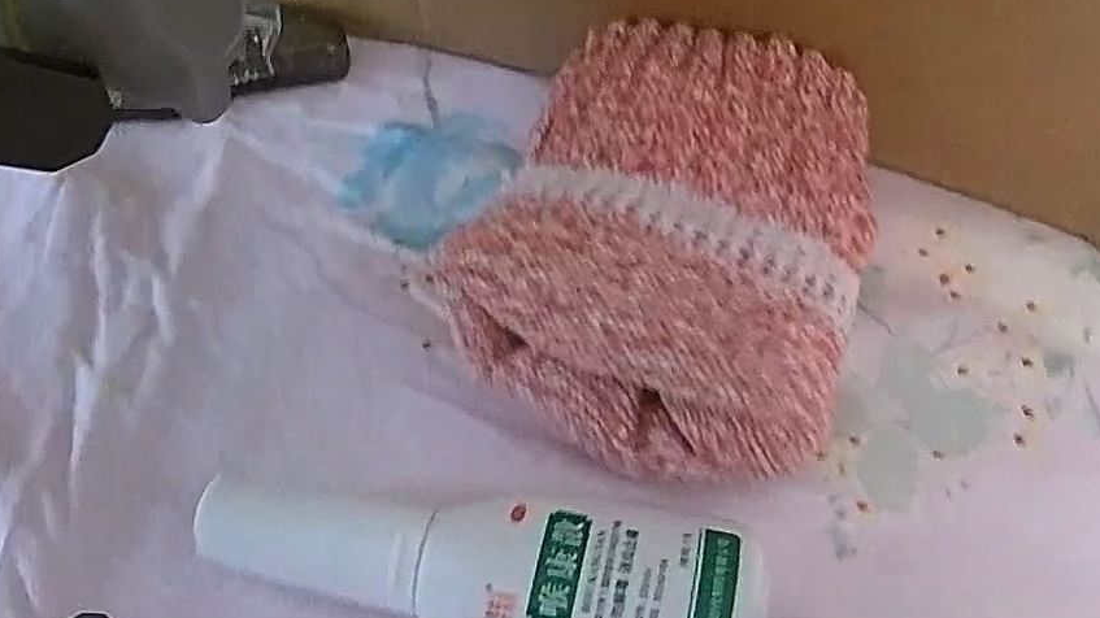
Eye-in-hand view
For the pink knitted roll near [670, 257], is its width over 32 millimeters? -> Yes.
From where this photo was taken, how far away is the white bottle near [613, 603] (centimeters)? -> About 14.0 centimeters from the camera.
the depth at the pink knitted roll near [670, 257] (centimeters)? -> Approximately 14.5 centimeters.
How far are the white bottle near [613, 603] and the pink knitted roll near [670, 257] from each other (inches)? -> Around 2.1 inches, point to point.
